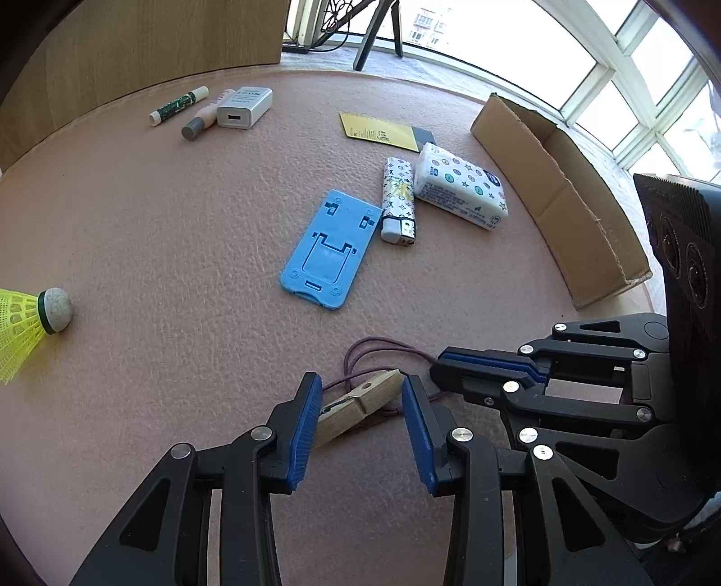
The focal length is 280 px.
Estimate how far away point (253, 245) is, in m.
0.151
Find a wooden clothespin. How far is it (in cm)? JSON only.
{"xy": [349, 409], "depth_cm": 11.9}
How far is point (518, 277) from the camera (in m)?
0.198
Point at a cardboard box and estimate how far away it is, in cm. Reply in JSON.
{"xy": [594, 244], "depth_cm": 17.4}
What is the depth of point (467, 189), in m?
0.178
